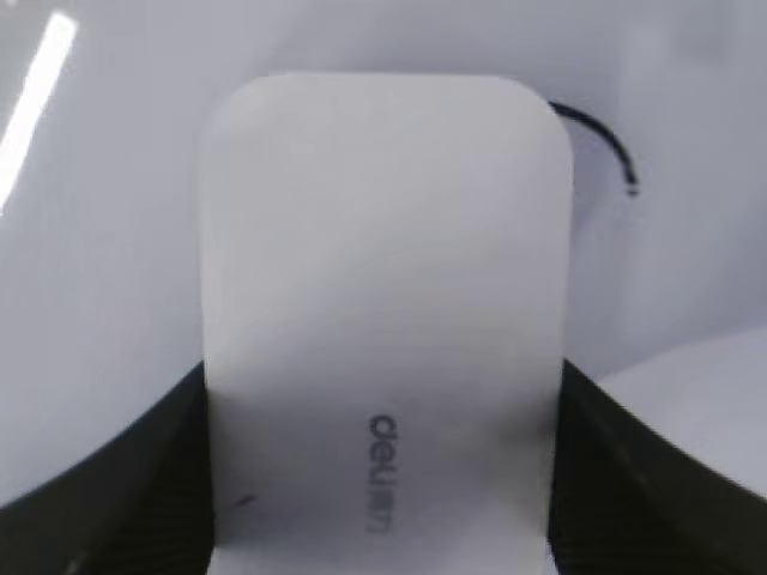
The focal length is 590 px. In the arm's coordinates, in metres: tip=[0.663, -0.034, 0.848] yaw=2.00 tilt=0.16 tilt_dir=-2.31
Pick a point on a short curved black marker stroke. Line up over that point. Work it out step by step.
Short curved black marker stroke: at (610, 138)
Going straight down, the gripper lands at: (380, 389)
Gap right in the picture ≈ 0.049 m
Gap up in the picture ≈ 0.049 m
Picture right, in the arm's axes = (cos(yaw), sin(yaw)) = (cos(2.00), sin(2.00)) = (-0.416, 0.909)
Picture up, in the arm's axes = (-sin(yaw), cos(yaw)) = (-0.909, -0.416)
Move = gap right × picture right + gap up × picture up = 0.049 × (-0.416, 0.909) + 0.049 × (-0.909, -0.416) = (-0.065, 0.024) m
Goal = tip + move = (0.663, -0.034) + (-0.065, 0.024) = (0.598, -0.010) m
Distance to move = √((-0.065)² + 0.024²) = 0.069 m
Lined up before moving (within 0.02 m)? 0.069 ≥ 0.02, so no
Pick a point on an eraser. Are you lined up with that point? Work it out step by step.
Eraser: at (385, 264)
Going straight down, the gripper lands at: (380, 389)
Gap right in the picture ≈ 0.002 m
Gap up in the picture ≈ 0.032 m
Picture right, in the arm's axes = (cos(yaw), sin(yaw)) = (cos(2.00), sin(2.00)) = (-0.416, 0.909)
Picture up, in the arm's axes = (-sin(yaw), cos(yaw)) = (-0.909, -0.416)
Move = gap right × picture right + gap up × picture up = 0.002 × (-0.416, 0.909) + 0.032 × (-0.909, -0.416) = (-0.030, -0.011) m
Goal = tip + move = (0.663, -0.034) + (-0.030, -0.011) = (0.633, -0.045) m
Distance to move = √((-0.030)² + (-0.011)²) = 0.032 m
Lined up (within 0.02 m)? 0.032 ≥ 0.02, so no
